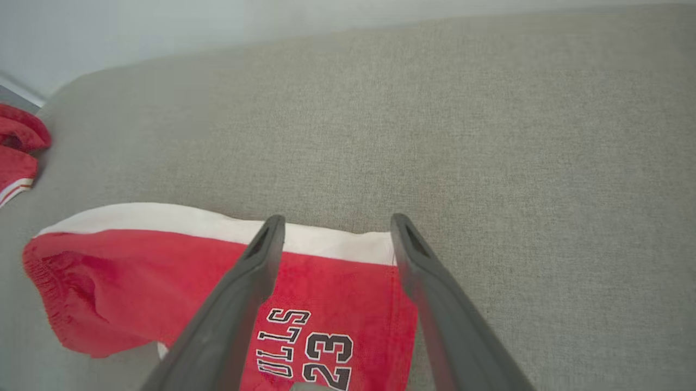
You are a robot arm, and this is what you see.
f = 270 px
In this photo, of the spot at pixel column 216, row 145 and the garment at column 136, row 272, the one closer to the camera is the garment at column 136, row 272.
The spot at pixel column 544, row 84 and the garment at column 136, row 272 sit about 37 cm from each other.
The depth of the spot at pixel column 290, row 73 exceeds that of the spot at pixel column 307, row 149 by 6 cm.
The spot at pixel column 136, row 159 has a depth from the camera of 30 cm.
